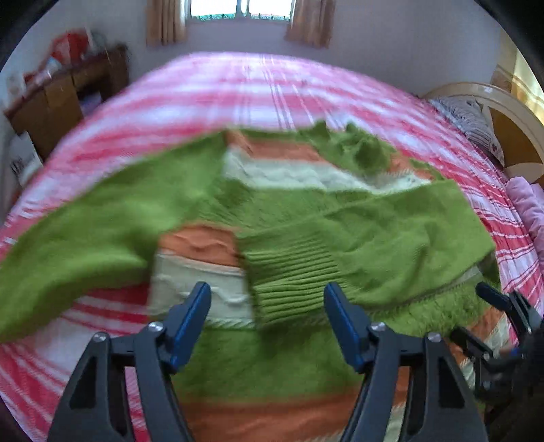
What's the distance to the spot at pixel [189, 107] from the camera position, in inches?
11.8 in

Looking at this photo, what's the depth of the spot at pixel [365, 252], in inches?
5.7 in

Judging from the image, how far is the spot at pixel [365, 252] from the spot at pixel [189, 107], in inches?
13.7 in

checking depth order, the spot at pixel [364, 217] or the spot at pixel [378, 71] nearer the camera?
the spot at pixel [364, 217]

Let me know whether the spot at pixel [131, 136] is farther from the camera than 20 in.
no

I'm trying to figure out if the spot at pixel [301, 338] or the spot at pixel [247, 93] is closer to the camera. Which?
the spot at pixel [301, 338]

